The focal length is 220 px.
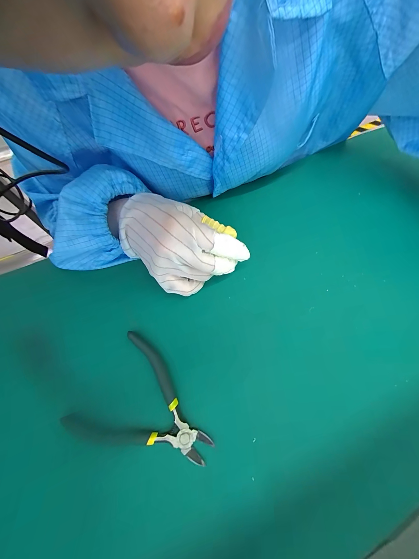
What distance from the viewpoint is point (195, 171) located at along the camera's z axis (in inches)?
9.41

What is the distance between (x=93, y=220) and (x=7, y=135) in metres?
0.081

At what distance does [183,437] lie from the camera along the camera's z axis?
7.40 inches

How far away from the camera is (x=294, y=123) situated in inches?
8.63

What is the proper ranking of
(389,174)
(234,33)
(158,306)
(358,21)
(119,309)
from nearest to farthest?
(234,33)
(358,21)
(389,174)
(119,309)
(158,306)

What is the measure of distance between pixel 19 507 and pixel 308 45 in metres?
0.506

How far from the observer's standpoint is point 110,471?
35.4 centimetres

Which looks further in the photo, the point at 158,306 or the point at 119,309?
the point at 158,306

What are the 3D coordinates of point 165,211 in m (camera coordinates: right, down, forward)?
(-0.039, -0.059, 0.193)

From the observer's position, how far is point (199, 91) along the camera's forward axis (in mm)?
180

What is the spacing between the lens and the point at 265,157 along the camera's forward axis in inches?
9.44

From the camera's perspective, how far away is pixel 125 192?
0.755ft

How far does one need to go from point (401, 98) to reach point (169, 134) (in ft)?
0.801

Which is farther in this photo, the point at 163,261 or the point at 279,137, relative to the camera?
the point at 279,137

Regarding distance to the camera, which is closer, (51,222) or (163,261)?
(163,261)

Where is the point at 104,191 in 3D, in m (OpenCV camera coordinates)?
(-0.103, -0.087, 0.217)

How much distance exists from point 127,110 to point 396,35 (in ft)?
0.749

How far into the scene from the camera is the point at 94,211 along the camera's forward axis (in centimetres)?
21.6

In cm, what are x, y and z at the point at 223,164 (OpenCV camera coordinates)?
(1.4, -11.3, 21.7)

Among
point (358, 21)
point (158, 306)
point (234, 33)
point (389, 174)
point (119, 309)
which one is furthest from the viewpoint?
point (158, 306)

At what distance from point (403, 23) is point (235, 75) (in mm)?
143

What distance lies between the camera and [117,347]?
21.98 inches

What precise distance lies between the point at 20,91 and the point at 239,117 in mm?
188
